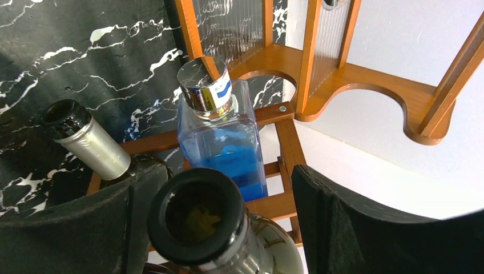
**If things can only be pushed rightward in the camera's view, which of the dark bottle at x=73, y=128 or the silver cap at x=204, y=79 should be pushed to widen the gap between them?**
the silver cap

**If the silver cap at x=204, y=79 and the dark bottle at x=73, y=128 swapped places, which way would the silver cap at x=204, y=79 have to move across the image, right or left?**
left

